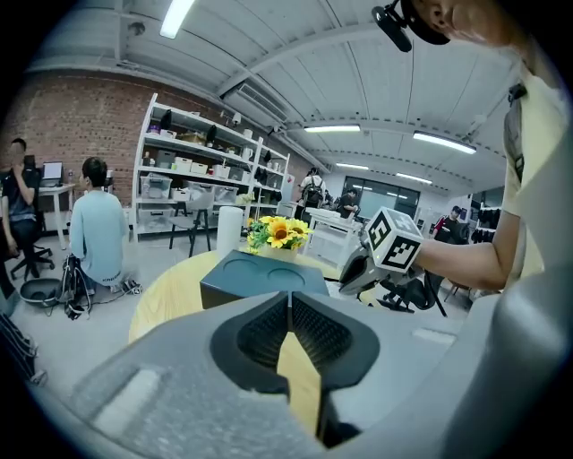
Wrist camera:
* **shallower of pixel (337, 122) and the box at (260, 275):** The box at (260, 275).
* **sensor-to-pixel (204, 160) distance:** 2.21 m.
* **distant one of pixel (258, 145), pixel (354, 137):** Pixel (354, 137).
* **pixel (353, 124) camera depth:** 2.05 m.
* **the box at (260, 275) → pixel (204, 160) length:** 2.86 m.
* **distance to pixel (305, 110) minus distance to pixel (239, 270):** 2.19 m.
